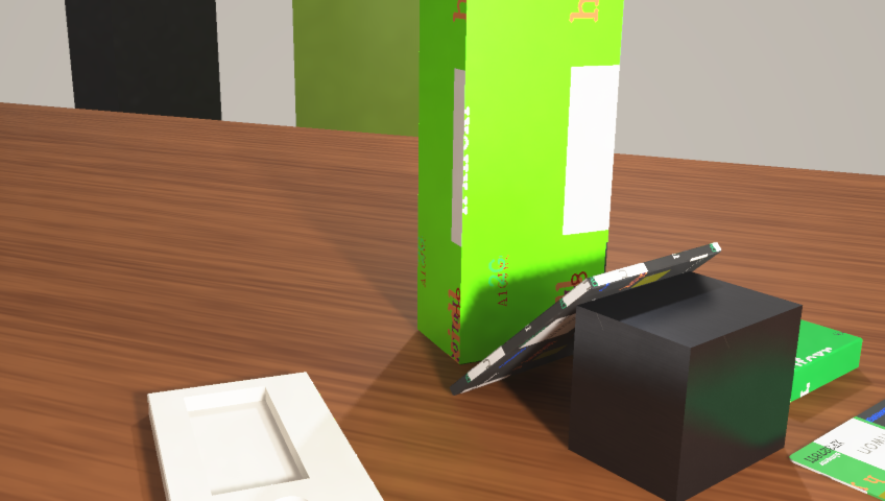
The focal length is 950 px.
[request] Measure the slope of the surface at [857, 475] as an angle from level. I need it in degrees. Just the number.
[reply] 0
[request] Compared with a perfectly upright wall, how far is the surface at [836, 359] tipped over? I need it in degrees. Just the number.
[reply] 0
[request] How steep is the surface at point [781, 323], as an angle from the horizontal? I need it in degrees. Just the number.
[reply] 90
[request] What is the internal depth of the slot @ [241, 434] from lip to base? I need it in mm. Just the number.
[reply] 6
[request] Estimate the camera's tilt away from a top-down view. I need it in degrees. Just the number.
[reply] 73
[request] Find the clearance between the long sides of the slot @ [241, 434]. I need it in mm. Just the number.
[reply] 32
